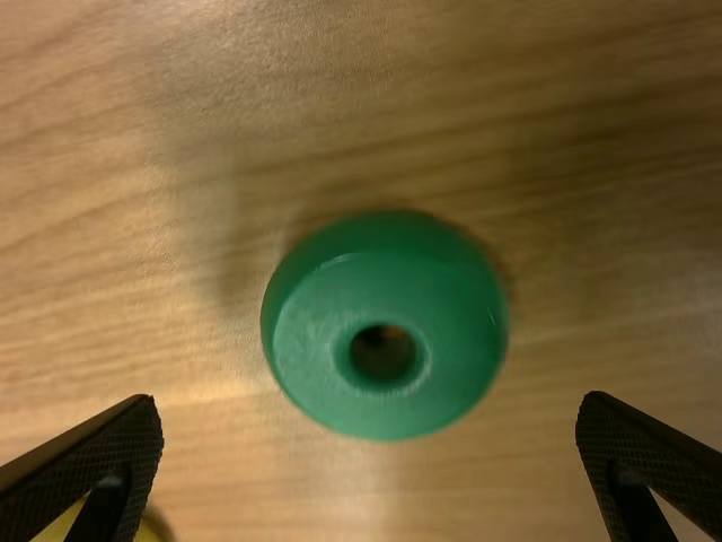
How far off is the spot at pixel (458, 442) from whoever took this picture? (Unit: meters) About 0.133 m
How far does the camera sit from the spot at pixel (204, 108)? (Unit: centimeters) About 9.6 cm
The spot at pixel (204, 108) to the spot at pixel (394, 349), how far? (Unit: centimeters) About 6.9 cm
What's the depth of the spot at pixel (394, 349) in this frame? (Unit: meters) About 0.105 m
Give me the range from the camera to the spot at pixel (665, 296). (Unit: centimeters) About 10.9 cm
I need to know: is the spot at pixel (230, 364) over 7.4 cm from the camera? Yep
